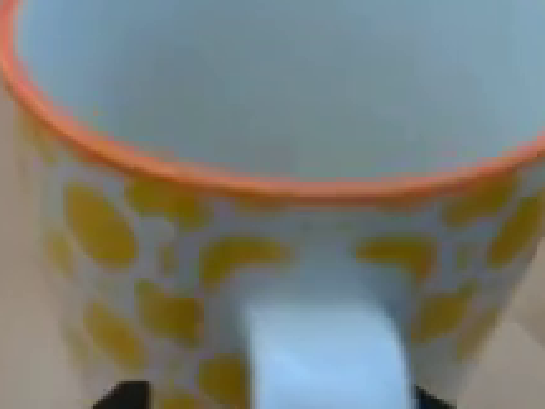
- How far does point 193,243 lie from the point of view of this shot, in inches?
- Around 3.7 in.
- Does point 498,248 appear deeper in the image than point 230,34?
- No.
- how far point 485,220 from point 193,243
I need it in inches.
- Around 1.4 in.
